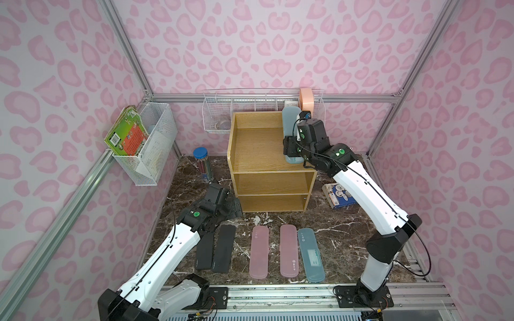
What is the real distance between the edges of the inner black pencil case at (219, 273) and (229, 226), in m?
0.199
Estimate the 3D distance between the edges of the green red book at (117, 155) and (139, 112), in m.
0.188
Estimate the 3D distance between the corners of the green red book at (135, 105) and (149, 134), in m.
0.130
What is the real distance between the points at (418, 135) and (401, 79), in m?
0.273
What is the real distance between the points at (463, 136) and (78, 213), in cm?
125.2
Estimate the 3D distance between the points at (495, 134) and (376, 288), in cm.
58.9
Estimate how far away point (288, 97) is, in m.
0.954
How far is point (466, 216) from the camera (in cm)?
69.3
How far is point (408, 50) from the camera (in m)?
0.835
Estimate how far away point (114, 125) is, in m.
0.673
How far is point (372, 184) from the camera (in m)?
0.481
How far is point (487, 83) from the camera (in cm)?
62.7
